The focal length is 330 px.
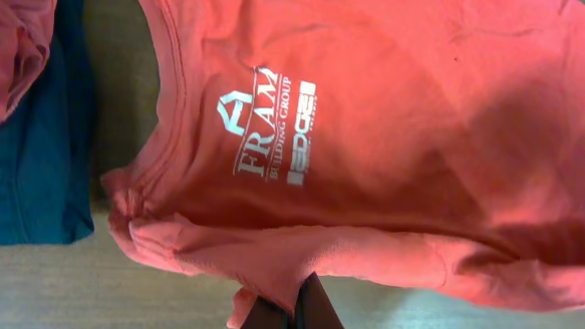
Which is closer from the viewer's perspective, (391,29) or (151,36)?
(151,36)

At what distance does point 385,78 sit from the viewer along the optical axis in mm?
345

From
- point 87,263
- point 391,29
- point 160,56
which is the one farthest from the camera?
point 391,29

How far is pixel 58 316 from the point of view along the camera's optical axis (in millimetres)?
242

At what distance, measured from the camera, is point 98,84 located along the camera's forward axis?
0.265 m

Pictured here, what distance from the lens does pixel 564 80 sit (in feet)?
1.296

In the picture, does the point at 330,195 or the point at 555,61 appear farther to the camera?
the point at 555,61

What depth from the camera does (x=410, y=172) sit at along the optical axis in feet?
1.117

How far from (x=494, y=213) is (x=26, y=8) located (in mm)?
436

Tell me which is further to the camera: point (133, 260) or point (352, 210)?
point (352, 210)

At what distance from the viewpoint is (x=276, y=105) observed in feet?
0.981

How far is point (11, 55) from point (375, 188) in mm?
292

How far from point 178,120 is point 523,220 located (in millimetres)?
375

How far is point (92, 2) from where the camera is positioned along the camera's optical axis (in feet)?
0.886

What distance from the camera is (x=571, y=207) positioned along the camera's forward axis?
0.365m

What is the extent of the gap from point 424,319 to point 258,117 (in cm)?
26.4

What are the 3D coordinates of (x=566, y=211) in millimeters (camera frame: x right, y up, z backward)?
(313, -53, -364)

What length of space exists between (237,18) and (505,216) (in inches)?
13.66

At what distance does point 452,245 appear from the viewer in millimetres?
317

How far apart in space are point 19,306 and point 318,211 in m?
0.239

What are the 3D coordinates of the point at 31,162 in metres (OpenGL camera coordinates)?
(-0.161, 0.001, -0.201)

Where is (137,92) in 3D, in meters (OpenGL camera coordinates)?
(-0.129, 0.060, -0.273)

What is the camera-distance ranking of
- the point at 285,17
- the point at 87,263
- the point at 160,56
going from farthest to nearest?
the point at 285,17, the point at 160,56, the point at 87,263
